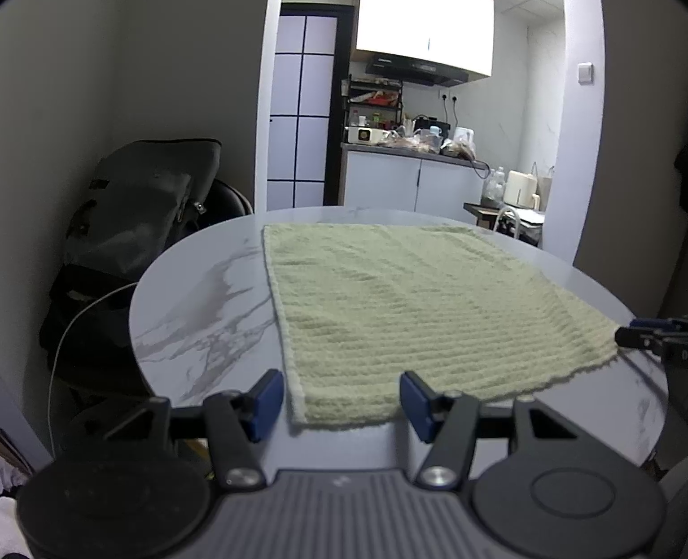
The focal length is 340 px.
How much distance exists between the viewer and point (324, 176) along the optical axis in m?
2.616

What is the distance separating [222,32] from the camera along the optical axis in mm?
690

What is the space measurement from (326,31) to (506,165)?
6.184 feet

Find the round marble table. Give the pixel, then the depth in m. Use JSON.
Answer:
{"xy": [201, 307], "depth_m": 0.238}

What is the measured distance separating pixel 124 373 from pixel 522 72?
3333 millimetres

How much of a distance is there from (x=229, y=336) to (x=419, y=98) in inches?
105.38

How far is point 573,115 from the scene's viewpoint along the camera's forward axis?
988 mm

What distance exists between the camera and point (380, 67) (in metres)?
2.021

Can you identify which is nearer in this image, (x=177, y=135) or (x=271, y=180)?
(x=177, y=135)

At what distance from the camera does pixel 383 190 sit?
2.149m

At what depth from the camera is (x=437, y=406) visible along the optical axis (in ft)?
0.348

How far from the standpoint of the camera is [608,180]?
0.928m

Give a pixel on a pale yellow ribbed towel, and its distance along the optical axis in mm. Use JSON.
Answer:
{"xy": [412, 307], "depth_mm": 261}

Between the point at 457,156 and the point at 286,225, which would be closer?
the point at 286,225

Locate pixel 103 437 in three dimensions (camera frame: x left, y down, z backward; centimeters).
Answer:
(6.2, 4.0, -6.1)

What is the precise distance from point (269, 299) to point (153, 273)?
134 millimetres

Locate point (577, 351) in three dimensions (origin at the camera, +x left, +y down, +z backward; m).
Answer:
(-0.193, 0.055, -0.218)

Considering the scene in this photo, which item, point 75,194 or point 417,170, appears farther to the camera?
point 417,170

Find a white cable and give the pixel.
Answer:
(95, 302)

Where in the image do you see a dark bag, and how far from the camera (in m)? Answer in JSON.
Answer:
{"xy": [138, 217], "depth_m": 0.626}

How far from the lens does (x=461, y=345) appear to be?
218 millimetres
